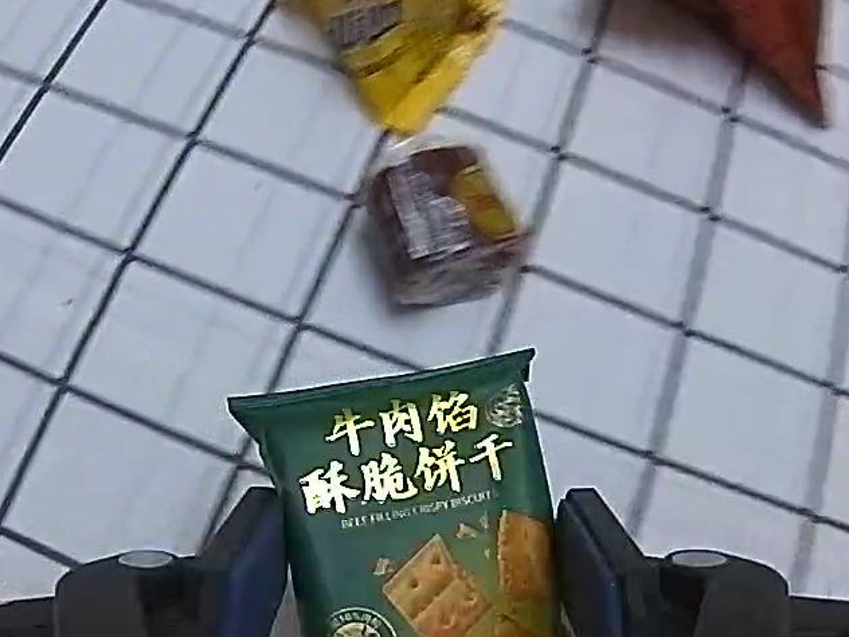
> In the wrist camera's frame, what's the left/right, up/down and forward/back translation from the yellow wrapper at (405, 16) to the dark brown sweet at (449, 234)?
Right: 1.1 centimeters, down: 6.0 centimeters, back: 2.5 centimeters
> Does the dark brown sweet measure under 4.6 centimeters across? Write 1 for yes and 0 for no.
1
